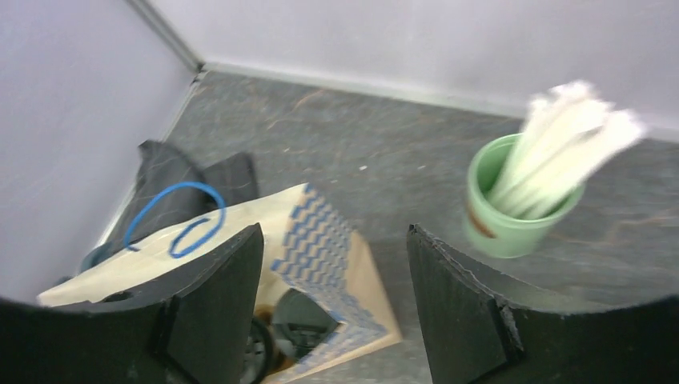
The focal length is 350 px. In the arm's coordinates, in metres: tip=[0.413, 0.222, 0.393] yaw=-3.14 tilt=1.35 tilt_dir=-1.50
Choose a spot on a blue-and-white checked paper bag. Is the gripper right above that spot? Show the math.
Blue-and-white checked paper bag: at (319, 263)
Where the gripper would land: (412, 319)
Gap right in the image ≈ -0.062 m
Gap up in the image ≈ 0.029 m
Image right, in the arm's axes = (cos(yaw), sin(yaw)) = (cos(-3.14), sin(-3.14)) = (-1.000, -0.002)
Image up, in the arm's axes = (-sin(yaw), cos(yaw)) = (0.002, -1.000)
Move = gap right · image right + gap up · image up = -0.062 · (-1.000, -0.002) + 0.029 · (0.002, -1.000) = (0.062, -0.029) m
Target = tip + move = (0.413, 0.222) + (0.062, -0.029) = (0.475, 0.193) m
Distance to move = √(0.062² + (-0.029)²) = 0.068 m
Lined up (within 0.02 m)? 0.068 ≥ 0.02, so no
